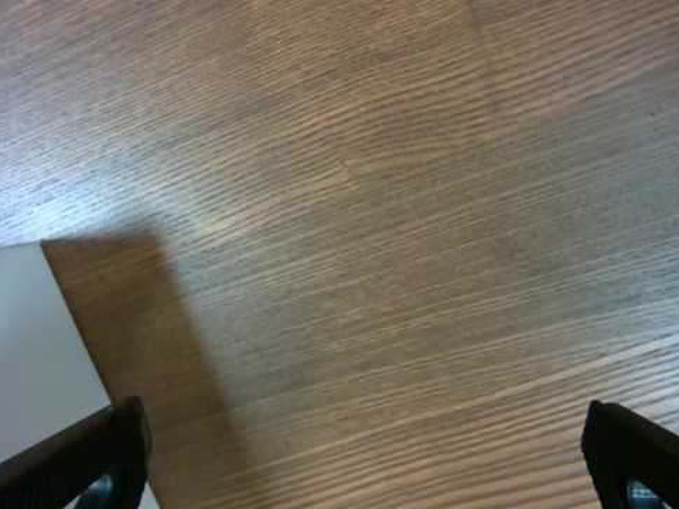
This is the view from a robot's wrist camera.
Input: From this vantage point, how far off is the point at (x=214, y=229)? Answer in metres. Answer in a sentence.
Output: Measured from the camera, the point at (x=214, y=229) is 0.232m away.
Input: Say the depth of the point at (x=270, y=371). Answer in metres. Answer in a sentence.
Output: The photo places the point at (x=270, y=371) at a depth of 0.240m.
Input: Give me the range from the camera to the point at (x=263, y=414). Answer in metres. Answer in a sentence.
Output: The point at (x=263, y=414) is at a depth of 0.245m.
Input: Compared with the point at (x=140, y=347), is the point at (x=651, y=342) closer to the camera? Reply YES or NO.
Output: YES.
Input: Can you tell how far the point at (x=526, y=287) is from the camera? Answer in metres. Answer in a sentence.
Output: The distance from the camera to the point at (x=526, y=287) is 0.212m.
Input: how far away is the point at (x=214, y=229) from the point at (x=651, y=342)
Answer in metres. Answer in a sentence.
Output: Measured point to point, the point at (x=651, y=342) and the point at (x=214, y=229) are 0.219m apart.
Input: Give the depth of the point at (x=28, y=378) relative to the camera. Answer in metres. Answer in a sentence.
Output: From the viewpoint of this photo, the point at (x=28, y=378) is 0.212m away.
